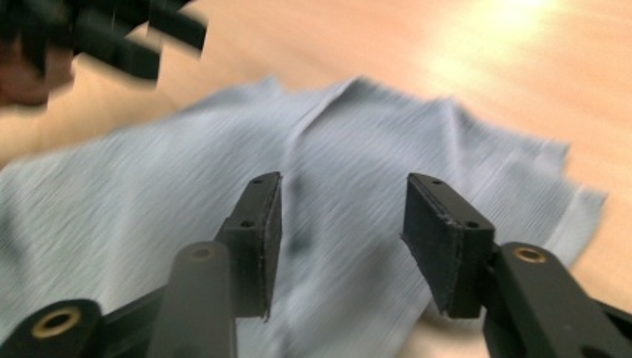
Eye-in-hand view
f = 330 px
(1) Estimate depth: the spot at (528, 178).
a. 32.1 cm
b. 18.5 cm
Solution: b. 18.5 cm
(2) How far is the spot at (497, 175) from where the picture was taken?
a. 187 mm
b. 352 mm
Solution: a. 187 mm
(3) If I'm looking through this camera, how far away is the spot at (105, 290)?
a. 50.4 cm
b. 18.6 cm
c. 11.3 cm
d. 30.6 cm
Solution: b. 18.6 cm
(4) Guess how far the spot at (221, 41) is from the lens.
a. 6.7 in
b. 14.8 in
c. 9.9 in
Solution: b. 14.8 in
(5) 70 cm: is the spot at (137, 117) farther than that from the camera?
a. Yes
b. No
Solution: b. No
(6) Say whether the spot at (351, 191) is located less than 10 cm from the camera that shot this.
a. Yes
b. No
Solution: b. No
